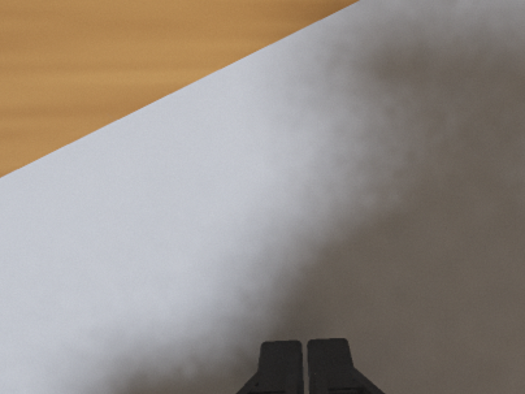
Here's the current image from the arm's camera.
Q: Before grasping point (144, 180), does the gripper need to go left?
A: yes
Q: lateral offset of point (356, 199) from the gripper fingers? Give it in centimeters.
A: 1.1 centimeters to the right
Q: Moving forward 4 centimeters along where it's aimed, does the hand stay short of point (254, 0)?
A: no
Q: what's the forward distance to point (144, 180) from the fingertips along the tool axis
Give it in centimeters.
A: 0.6 centimeters
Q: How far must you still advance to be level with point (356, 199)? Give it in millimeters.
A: 15 millimeters
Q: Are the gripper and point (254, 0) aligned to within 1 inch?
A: no
